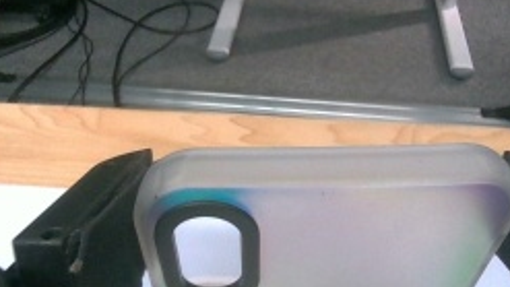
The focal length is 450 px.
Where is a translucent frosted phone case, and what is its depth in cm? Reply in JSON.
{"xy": [370, 224], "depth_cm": 7.5}
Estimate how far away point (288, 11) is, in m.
1.591
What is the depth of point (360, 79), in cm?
137.8
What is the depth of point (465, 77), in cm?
138.4
